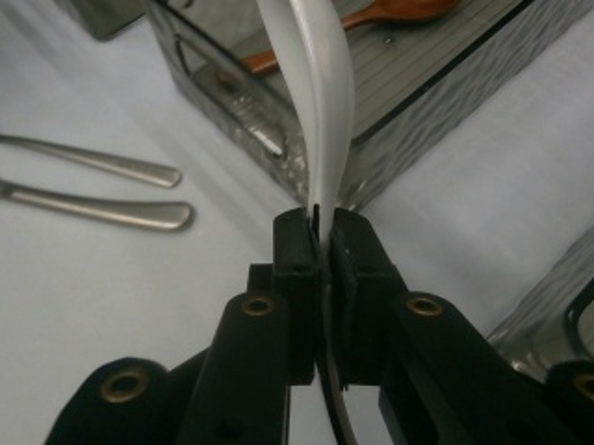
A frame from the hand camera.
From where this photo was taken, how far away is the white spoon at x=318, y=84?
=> 96 mm
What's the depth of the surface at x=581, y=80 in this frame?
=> 254 mm
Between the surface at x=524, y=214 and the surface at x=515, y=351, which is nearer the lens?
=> the surface at x=515, y=351
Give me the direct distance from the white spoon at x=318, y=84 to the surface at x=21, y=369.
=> 194 mm
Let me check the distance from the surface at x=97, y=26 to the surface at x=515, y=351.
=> 312 mm
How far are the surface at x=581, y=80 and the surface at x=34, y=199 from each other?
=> 334 mm
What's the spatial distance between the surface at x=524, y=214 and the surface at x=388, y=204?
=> 70 mm
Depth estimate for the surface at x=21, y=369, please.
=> 186 mm
